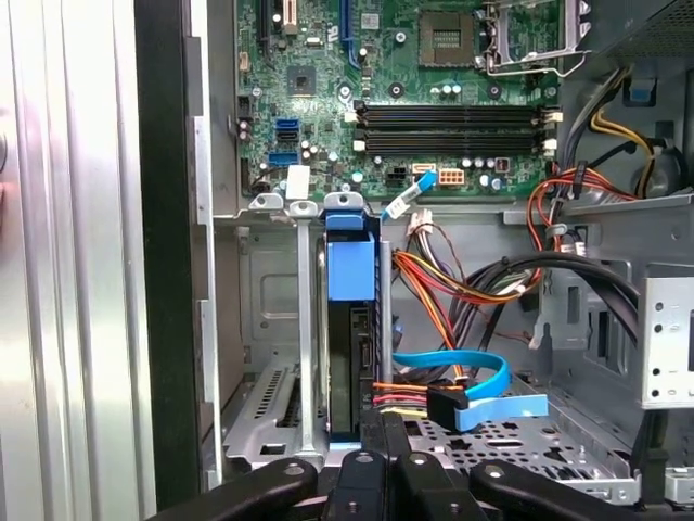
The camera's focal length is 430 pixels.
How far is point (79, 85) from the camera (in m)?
0.34
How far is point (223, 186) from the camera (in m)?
0.29
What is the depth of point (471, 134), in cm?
32.2
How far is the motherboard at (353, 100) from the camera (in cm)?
32.7
